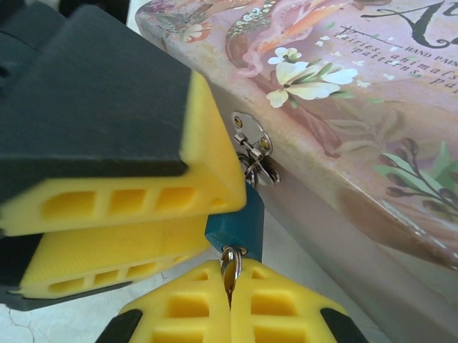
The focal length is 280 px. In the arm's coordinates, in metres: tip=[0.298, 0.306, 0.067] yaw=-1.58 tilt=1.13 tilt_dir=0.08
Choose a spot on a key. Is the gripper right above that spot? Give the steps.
Key: pixel (230, 275)
Going straight down, the gripper lands at: (230, 278)
Error right in the picture ≈ 0.003 m
Error up in the picture ≈ -0.003 m
Picture right, in the arm's axes = (cos(yaw), sin(yaw)) = (cos(-1.58), sin(-1.58)) = (-0.009, -1.000)
Picture up, in the arm's axes = (-sin(yaw), cos(yaw)) = (1.000, -0.009)
Move = error right × picture right + error up × picture up = 0.003 × (-0.009, -1.000) + (-0.003) × (1.000, -0.009) = (-0.003, -0.003) m
Target = tip + move = (0.298, 0.306) + (-0.003, -0.003) = (0.295, 0.303) m
Length of the move = √((-0.003)² + (-0.003)²) = 0.004 m
Lined up (within 0.02 m)? 0.004 < 0.02, so yes
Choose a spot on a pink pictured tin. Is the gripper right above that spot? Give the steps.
Pink pictured tin: pixel (343, 101)
Going straight down, the gripper lands at: (230, 278)
Error right in the picture ≈ 0.044 m
Error up in the picture ≈ 0.045 m
Picture right, in the arm's axes = (cos(yaw), sin(yaw)) = (cos(-1.58), sin(-1.58)) = (-0.009, -1.000)
Picture up, in the arm's axes = (-sin(yaw), cos(yaw)) = (1.000, -0.009)
Move = error right × picture right + error up × picture up = 0.044 × (-0.009, -1.000) + 0.045 × (1.000, -0.009) = (0.045, -0.044) m
Target = tip + move = (0.298, 0.306) + (0.045, -0.044) = (0.343, 0.262) m
Length of the move = √(0.045² + (-0.044)²) = 0.063 m
Lined up (within 0.02 m)? 0.063 ≥ 0.02, so no
